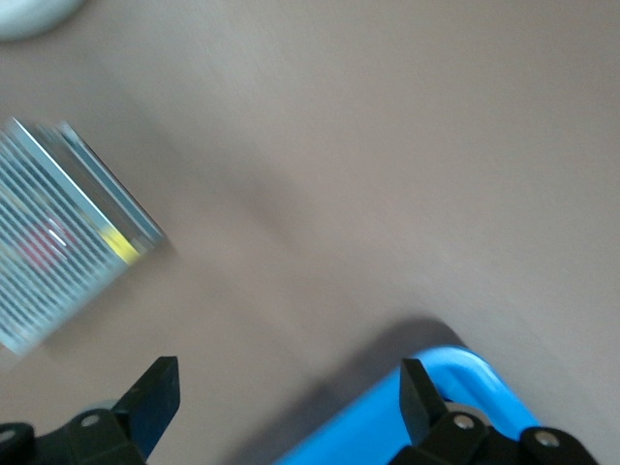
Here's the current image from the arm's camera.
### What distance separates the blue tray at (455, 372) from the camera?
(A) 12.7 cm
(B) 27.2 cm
(B)

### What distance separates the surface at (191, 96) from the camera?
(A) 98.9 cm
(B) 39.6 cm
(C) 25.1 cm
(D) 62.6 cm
(C)

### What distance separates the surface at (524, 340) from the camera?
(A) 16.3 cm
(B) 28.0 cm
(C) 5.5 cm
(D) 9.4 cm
(B)

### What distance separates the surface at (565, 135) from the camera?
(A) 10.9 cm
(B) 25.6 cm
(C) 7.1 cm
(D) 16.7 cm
(B)

